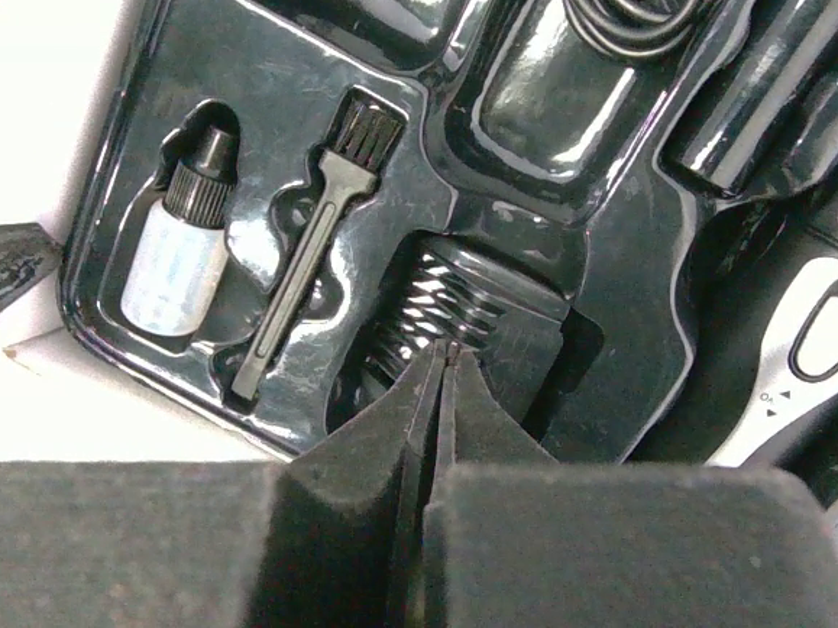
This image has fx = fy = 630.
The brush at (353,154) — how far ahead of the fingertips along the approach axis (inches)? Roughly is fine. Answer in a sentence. Only counting the approach direction, the brush at (353,154) is forward of the fingertip plane by 1 in.
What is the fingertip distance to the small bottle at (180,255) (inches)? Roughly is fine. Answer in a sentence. The distance separating the small bottle at (180,255) from the fingertips is 3 in.
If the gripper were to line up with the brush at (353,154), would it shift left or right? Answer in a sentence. To bring the tool in line with the brush at (353,154), nudge it left.
